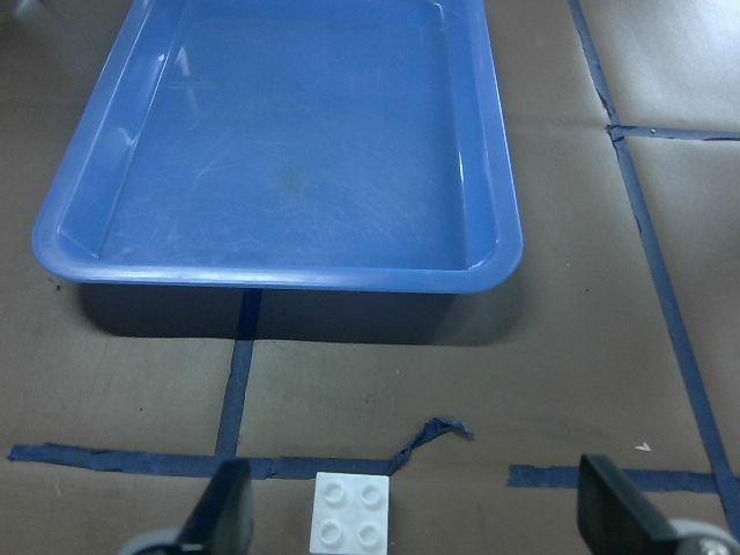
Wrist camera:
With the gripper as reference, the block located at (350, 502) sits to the left.
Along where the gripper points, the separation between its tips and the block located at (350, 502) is 6.3 cm.
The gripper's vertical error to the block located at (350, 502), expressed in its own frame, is 4.5 cm down.
